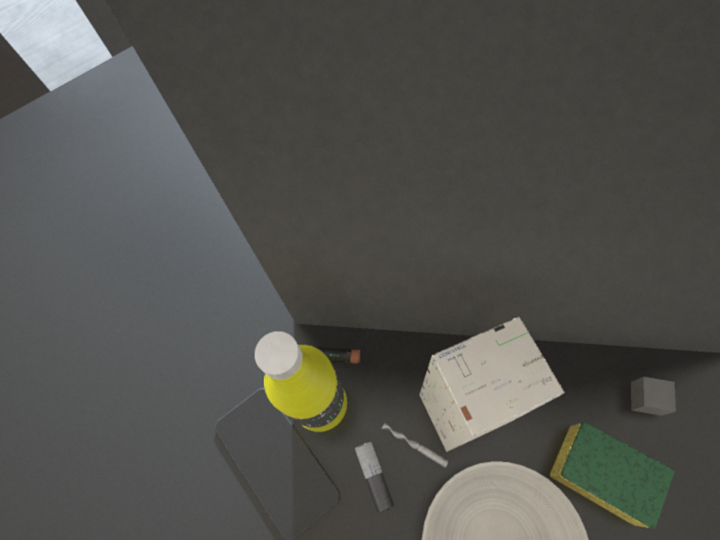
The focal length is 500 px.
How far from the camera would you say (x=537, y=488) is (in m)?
0.485

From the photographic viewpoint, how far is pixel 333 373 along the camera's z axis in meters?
0.430

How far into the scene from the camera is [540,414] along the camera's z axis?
0.538 metres

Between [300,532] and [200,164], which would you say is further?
[200,164]

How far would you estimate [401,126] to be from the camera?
0.252m

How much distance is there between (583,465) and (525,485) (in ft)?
0.190

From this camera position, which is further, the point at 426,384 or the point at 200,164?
the point at 200,164

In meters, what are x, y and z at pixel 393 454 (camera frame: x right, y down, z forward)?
(0.035, 0.194, 0.531)

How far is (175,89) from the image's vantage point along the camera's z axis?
24.1 centimetres

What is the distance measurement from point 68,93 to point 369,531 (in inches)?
29.06

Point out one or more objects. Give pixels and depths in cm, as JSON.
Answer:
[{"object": "battery", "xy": [374, 477], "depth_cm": 50.6}, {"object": "box", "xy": [486, 383], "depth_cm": 37.3}, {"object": "bottle", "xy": [300, 382], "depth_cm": 37.9}]

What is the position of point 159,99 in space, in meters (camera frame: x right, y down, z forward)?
(-0.296, -0.251, 0.742)

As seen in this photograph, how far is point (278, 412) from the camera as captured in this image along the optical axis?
1.792 feet

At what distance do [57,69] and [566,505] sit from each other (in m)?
1.568

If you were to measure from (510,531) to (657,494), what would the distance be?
14.0 cm

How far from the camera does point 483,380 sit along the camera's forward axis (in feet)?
1.228

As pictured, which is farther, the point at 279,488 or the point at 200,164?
the point at 200,164

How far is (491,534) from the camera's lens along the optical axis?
1.616ft
